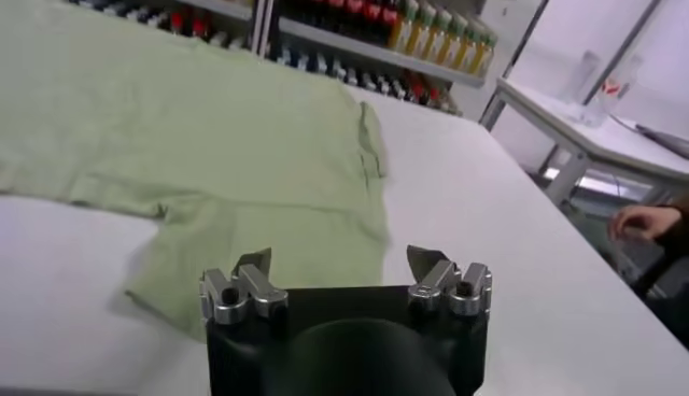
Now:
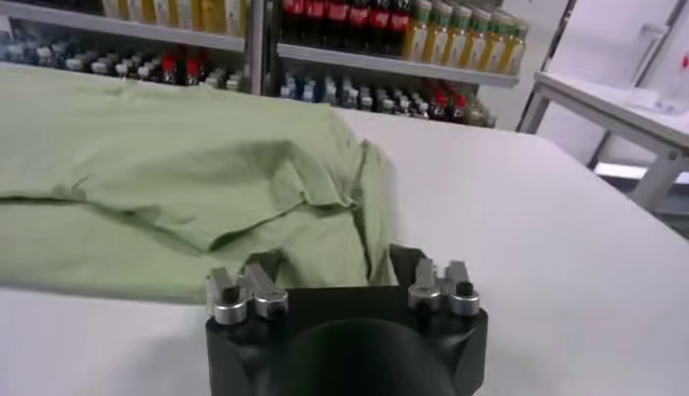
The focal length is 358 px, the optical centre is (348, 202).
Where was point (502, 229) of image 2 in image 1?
[432, 168]
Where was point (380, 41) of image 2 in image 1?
[371, 30]
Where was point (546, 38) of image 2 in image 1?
[510, 49]
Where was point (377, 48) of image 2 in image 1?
[367, 36]
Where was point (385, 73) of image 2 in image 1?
[372, 59]
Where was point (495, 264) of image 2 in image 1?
[423, 182]
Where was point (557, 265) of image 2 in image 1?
[458, 189]
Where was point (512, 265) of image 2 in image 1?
[432, 184]
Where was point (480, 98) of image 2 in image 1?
[452, 94]
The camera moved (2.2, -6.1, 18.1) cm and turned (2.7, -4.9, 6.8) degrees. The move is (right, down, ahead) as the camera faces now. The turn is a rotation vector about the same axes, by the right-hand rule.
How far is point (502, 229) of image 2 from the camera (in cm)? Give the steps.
Match in image 1: (432, 168)
Lens distortion: small
Corrected for the turn = (432, 168) rotated by (-2.7, 4.9, -6.8) degrees = (461, 173)
Parallax in y = 173 - 229 = -56 px
Pixels from centre = 173 - 202 = -29 px
Depth = (focal length × move down - pixels from centre × move ahead) / parallax = (358 × (-6.1) - (-29) × 18.1) / (-56) = (-2183.8 - (-524.9)) / (-56) = -1658.9 / (-56) = 29.6 cm
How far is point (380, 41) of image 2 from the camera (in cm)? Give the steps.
Match in image 1: (371, 30)
Lens distortion: small
Corrected for the turn = (371, 30) rotated by (-2.7, 4.9, -6.8) degrees = (382, 46)
Parallax in y = 46 - 41 = 5 px, too small to triangulate
Depth by eye ≈ 122.5 cm
